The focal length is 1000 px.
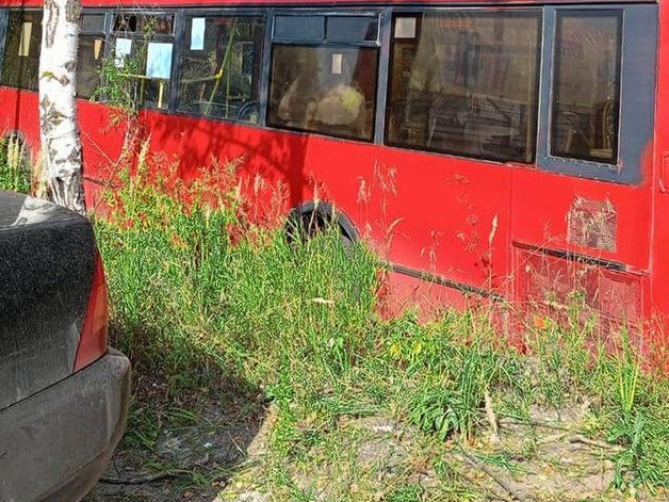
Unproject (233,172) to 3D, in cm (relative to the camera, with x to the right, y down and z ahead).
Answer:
(-84, -66, 835)

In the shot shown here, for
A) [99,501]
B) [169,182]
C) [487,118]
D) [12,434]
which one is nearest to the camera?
[12,434]

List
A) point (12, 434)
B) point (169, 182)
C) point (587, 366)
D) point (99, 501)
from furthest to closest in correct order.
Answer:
point (169, 182) → point (587, 366) → point (99, 501) → point (12, 434)

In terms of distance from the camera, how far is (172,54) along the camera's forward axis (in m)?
9.60

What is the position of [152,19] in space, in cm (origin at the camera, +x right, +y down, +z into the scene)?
(-179, -228, 981)

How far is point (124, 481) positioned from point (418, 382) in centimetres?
157

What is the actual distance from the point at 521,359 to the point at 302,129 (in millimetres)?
3336

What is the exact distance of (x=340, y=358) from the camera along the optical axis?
18.1 ft

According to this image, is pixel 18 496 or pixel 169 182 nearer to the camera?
pixel 18 496

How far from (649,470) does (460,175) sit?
2803 millimetres

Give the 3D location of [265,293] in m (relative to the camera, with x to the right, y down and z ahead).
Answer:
(-0.42, 0.26, 6.09)

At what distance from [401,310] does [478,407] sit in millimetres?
1583

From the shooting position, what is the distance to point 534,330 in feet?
18.8

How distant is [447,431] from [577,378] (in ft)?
2.90

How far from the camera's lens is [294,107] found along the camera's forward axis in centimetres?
824

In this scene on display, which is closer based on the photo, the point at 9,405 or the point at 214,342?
the point at 9,405

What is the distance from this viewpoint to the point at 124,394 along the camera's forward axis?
3.70 m

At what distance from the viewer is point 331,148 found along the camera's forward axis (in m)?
7.79

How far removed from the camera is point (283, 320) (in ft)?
19.1

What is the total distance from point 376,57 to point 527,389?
127 inches

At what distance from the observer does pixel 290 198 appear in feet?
26.8

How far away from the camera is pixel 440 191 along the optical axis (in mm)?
6928

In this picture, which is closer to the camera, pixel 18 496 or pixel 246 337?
pixel 18 496
